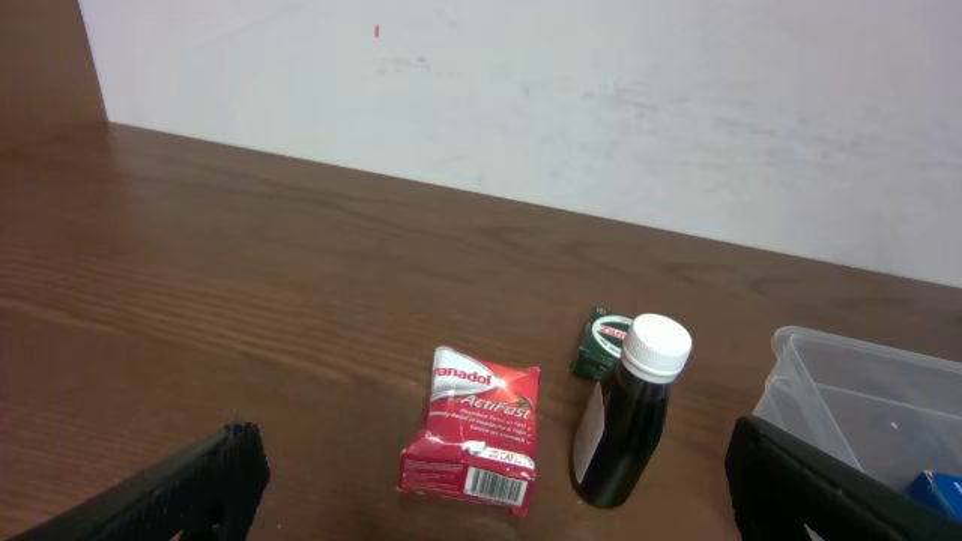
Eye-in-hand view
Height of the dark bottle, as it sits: 11cm.
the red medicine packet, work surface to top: 4cm.
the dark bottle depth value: 24cm.
